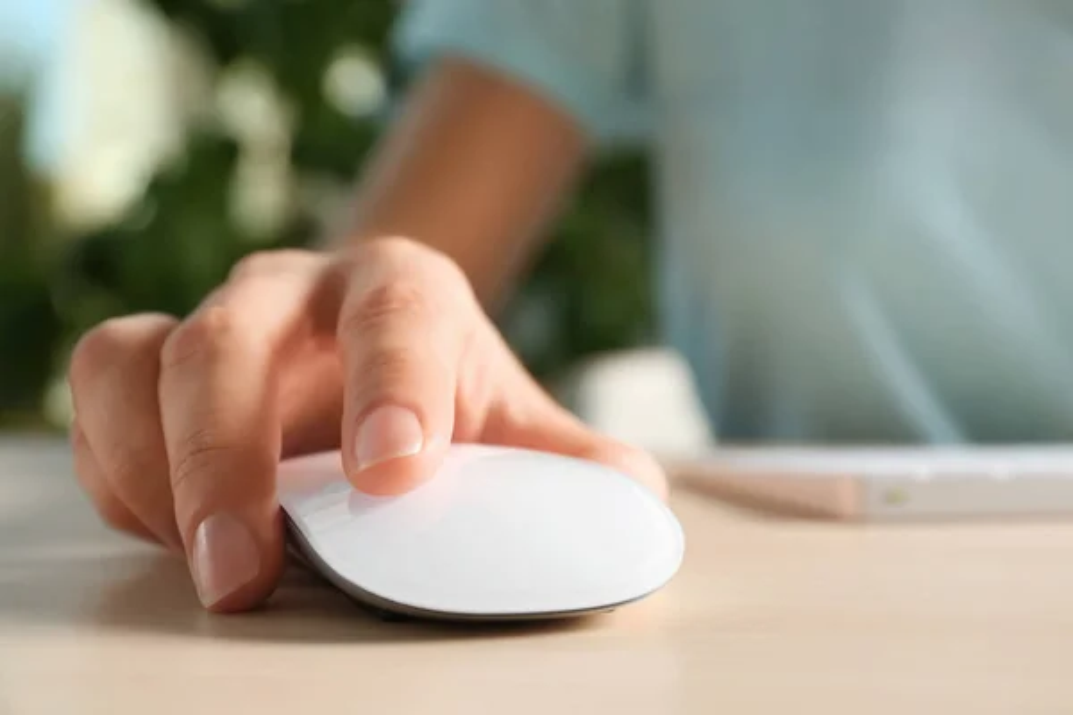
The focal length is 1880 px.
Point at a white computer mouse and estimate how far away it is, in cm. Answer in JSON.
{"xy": [483, 535], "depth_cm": 32.1}
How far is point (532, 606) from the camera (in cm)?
31.5
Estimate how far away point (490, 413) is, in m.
0.395
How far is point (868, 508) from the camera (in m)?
0.423
